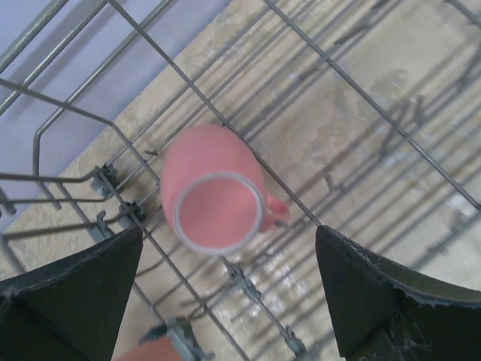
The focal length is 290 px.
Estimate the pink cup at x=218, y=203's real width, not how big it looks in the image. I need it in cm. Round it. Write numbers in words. seven centimetres
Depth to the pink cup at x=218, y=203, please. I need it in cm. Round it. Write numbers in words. eighteen centimetres
